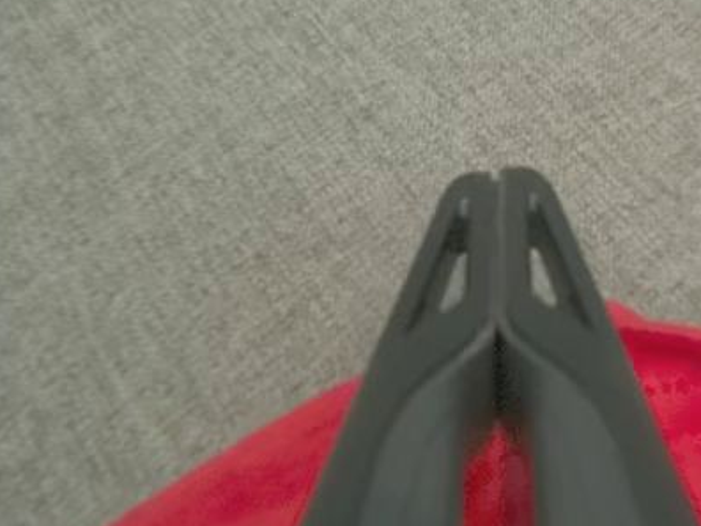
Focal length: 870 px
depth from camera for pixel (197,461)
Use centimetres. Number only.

11.9

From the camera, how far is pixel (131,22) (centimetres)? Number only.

14.4

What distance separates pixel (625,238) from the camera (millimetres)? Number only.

124

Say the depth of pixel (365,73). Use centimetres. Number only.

13.7

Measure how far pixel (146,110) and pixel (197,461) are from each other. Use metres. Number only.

0.053

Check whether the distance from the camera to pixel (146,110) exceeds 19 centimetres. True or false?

false

